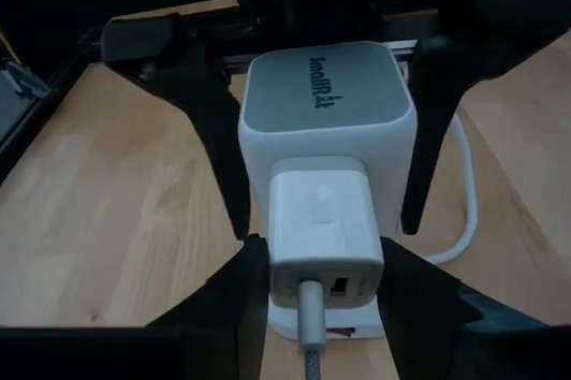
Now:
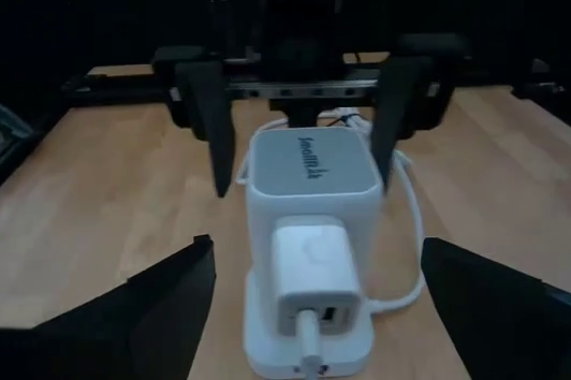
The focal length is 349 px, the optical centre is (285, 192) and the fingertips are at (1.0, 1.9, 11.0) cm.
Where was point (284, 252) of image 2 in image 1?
[281, 206]
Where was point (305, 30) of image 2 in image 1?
out of view
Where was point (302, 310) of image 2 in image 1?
[304, 281]
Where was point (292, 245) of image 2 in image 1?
[292, 196]
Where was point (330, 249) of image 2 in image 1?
[341, 202]
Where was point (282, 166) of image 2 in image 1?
[284, 95]
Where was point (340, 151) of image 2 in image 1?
[362, 72]
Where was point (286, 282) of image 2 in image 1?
[280, 247]
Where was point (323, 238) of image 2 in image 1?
[334, 187]
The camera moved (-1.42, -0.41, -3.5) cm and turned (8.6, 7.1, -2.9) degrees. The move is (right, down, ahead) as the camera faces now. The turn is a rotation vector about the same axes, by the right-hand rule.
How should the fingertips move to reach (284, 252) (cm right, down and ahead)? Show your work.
Same point in image 1: (281, 206)
Lens distortion: small
Without the rotation = (281, 206) rotated by (-8.6, -7.1, 2.9) degrees = (235, 258)
Disparity in x = 235 − 284 = -49 px
Pixels from centre = 235 − 285 = -50 px
Depth = (focal length × move right − pixels from centre × move ahead) ÷ disparity = (349 × (-1.42) − (-50) × (-3.5)) ÷ (-49) = (-495.58 − 175) ÷ (-49) = -670.58 ÷ (-49) = 13.7 cm
Right of the camera = (x − centre x) × depth ÷ focal length = (284 − 285) × 13.7 ÷ 349 = 0.0 cm
Down from the camera = (y − centre y) × depth ÷ focal length = (252 − 192) × 13.7 ÷ 349 = 2.4 cm
From the fingertips = (right, down, depth) − fingertips = (0.0, 2.4, 13.7) − (1.0, 1.9, 11.0) = (-1.0, 0.5, 2.7) cm
Is that point where the fingertips would close? no
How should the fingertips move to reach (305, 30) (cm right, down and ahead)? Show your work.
Same point in image 1: out of view, so can't triangulate
Depth ≈ 21.2 cm
Right of the camera = (x − centre x) × depth ÷ focal length = (305 − 285) × 21.2 ÷ 349 = 1.2 cm
Down from the camera = (y − centre y) × depth ÷ focal length = (30 − 192) × 21.2 ÷ 349 = -9.8 cm
From the fingertips = (right, down, depth) − fingertips = (1.2, -9.8, 21.2) − (1.0, 1.9, 11.0) = (0.2, -11.7, 10.2) cm
Is that point where the fingertips would close? no
